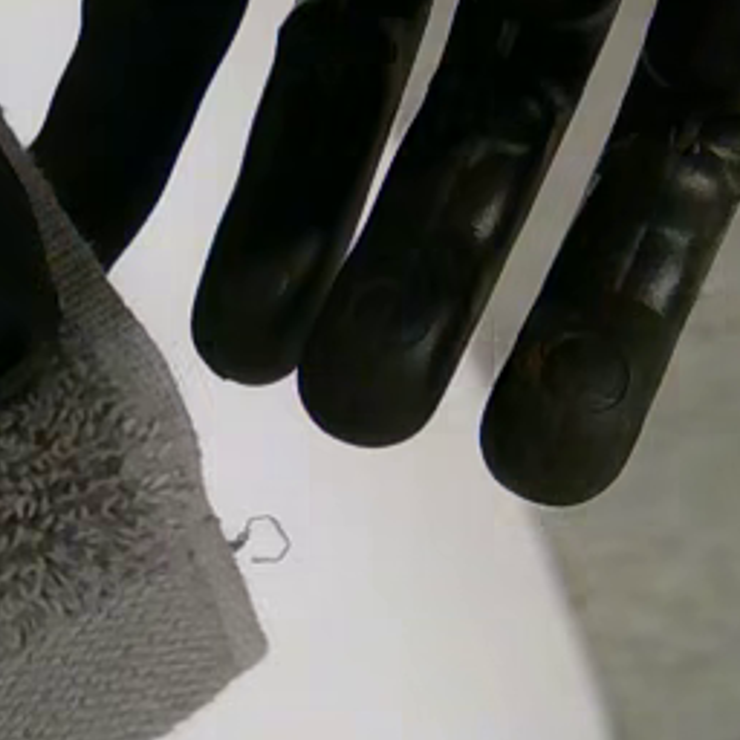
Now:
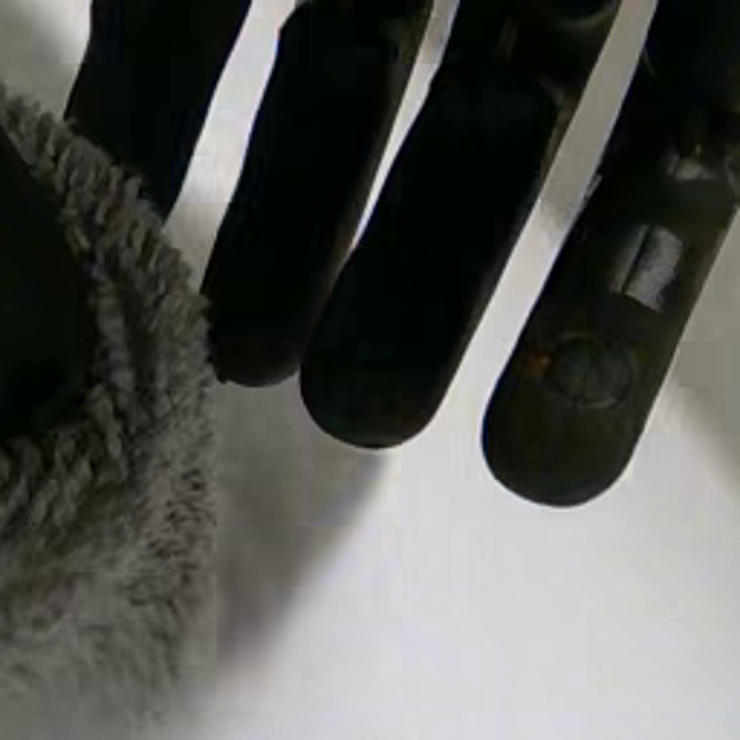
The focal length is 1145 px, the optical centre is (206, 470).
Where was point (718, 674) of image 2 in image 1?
[326, 497]
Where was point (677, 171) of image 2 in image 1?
on the gripper
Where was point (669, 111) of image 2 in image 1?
on the gripper
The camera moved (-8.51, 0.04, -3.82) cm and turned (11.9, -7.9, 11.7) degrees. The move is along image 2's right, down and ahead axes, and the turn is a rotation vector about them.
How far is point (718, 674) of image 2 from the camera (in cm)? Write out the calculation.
In image 1: (326, 497)
Lens distortion: small
Corrected for the turn = (326, 497) rotated by (-11.9, 7.9, -11.7) degrees = (522, 699)
Parallax in x = 522 - 718 = -196 px
Pixels from centre = 522 - 206 = 316 px
Depth = (focal length * move right - pixels from centre * move ahead) / parallax = (1145 * (-8.51) - 316 * (-3.82)) / (-196) = (-9743.95 - (-1207.12)) / (-196) = -8536.83 / (-196) = 43.6 cm
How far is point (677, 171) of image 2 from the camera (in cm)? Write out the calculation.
In image 1: it moves with the camera, so can't triangulate
Depth by eye ~ 11.6 cm
